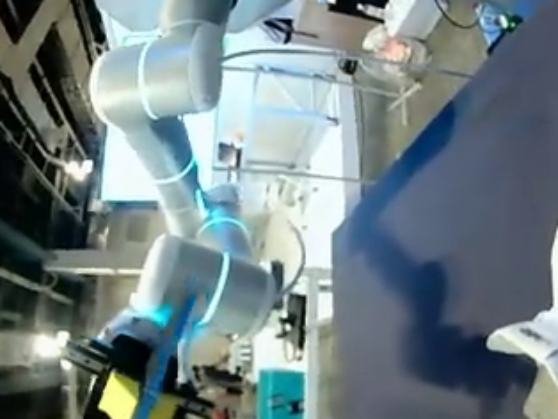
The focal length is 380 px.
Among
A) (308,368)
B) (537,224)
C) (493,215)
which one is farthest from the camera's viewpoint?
(308,368)

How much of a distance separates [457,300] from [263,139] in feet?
12.523

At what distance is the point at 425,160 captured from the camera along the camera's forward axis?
653 millimetres

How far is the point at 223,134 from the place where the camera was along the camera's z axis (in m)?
3.979

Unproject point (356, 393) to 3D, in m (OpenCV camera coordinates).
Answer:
(0.190, 0.446, 0.827)

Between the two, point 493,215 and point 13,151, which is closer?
point 493,215

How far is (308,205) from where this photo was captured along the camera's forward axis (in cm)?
397.1

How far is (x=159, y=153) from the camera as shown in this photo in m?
0.551

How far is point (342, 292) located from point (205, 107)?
2.314 ft

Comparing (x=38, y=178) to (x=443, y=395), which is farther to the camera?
(x=38, y=178)

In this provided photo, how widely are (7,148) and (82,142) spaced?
6.303 ft

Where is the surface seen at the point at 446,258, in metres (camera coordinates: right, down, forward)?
(0.266, 0.069, 0.553)

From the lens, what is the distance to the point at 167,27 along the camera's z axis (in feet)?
1.626

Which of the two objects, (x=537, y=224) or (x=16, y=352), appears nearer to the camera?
(x=537, y=224)

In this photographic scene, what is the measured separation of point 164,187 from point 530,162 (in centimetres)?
52.5

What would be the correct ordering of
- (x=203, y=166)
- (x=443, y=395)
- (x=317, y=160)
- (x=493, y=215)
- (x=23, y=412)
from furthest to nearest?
(x=23, y=412), (x=317, y=160), (x=203, y=166), (x=443, y=395), (x=493, y=215)

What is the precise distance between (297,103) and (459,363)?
3331mm

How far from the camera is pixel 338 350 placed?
3.299 feet

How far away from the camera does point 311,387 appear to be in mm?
1457

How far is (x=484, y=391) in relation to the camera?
0.401m

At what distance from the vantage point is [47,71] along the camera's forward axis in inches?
215.19

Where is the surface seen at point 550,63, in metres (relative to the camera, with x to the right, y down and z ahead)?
(0.320, -0.207, 0.352)

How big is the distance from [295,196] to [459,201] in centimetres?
383.7
